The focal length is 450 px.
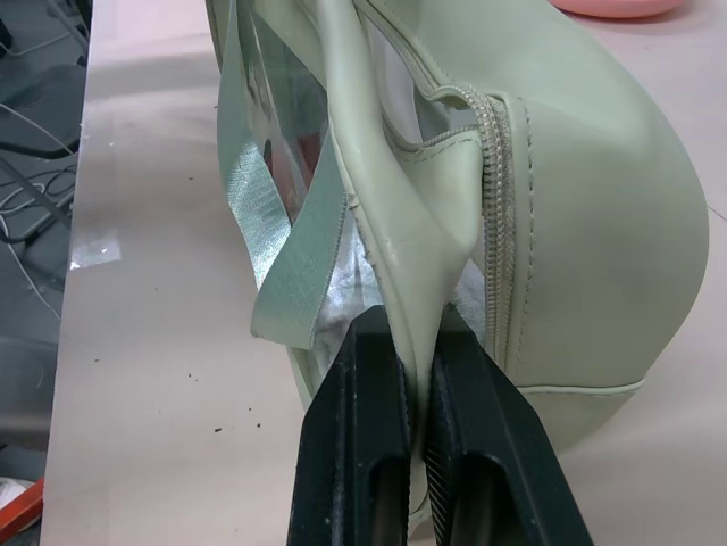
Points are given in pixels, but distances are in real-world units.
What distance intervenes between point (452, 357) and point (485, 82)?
6.5cm

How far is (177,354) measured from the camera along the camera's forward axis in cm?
21.5

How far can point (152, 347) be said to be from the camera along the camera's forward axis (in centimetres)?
21.8

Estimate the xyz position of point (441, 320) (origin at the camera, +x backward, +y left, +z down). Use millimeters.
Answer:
(-77, -14, 8)

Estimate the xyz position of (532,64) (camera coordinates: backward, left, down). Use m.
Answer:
(-0.103, -0.040, -0.048)

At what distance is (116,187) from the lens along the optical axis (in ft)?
0.98

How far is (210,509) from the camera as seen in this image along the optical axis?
171 mm

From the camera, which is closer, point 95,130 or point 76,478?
point 76,478

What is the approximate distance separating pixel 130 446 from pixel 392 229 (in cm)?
17.2

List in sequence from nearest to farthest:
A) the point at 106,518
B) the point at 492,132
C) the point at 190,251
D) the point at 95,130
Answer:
the point at 492,132, the point at 106,518, the point at 190,251, the point at 95,130

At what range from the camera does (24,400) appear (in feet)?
1.14

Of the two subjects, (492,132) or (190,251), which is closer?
(492,132)

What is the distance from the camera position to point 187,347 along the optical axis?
0.22 m

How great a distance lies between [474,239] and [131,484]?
6.81 inches

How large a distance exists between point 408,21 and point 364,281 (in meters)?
0.06

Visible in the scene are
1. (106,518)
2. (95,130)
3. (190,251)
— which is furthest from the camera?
(95,130)

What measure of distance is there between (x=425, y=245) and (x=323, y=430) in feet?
0.11

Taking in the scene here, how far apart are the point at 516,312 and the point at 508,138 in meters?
0.04

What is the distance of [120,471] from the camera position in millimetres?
181

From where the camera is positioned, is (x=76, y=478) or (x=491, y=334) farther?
(x=76, y=478)

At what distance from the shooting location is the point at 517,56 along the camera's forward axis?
0.10 meters

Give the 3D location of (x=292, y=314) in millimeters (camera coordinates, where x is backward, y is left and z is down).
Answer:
(-123, 18, 11)

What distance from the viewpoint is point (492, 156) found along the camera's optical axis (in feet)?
0.26
